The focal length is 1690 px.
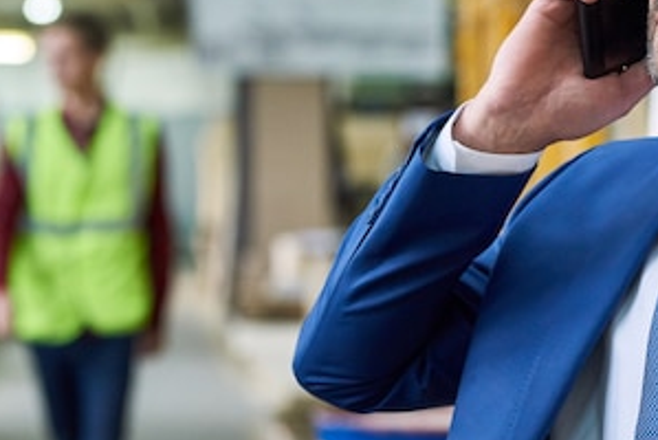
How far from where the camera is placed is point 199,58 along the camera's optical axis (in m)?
11.4

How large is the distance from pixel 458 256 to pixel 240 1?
33.0 feet

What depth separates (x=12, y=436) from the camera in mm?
9550

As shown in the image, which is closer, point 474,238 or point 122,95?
point 474,238

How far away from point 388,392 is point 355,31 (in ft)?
33.0

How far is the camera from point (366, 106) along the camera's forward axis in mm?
19296

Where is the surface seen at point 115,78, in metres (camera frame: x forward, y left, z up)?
(25.99, 3.27, 2.18)

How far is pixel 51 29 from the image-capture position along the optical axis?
5174 mm

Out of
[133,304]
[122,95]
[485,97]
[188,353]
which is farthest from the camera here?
[122,95]

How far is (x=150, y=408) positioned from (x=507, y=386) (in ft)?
30.5

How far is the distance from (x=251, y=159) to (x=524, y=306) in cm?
1328

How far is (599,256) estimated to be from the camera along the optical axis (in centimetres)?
161

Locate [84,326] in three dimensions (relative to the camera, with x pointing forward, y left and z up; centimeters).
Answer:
(516, 75, -33)

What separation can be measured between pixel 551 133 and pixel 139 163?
148 inches

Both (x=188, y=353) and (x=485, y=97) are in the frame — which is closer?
(x=485, y=97)

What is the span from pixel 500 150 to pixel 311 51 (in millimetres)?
10011

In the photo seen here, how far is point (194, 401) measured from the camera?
437 inches

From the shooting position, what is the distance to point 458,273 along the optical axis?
64.1 inches

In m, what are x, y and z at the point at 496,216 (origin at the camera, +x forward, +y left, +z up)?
(1.59, -0.16, 0.00)

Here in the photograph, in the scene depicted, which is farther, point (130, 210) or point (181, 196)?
point (181, 196)

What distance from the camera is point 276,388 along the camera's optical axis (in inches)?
282

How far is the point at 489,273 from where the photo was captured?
1.73m

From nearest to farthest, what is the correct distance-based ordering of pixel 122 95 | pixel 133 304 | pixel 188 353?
pixel 133 304 < pixel 188 353 < pixel 122 95
